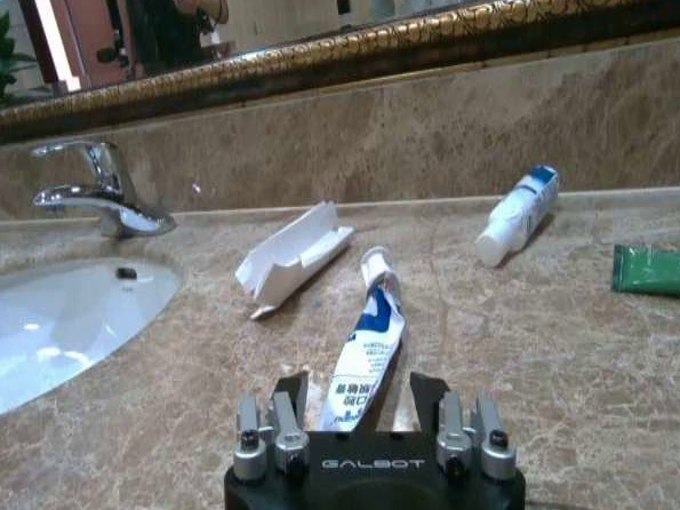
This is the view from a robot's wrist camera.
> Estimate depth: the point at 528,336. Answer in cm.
26.6 centimetres
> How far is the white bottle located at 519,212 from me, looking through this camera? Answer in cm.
35.6 centimetres
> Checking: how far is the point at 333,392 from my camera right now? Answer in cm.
24.1 centimetres
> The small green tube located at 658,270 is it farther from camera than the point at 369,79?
No
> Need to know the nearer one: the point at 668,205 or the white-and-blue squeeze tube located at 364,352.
The white-and-blue squeeze tube located at 364,352
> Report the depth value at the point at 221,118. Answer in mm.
596 millimetres
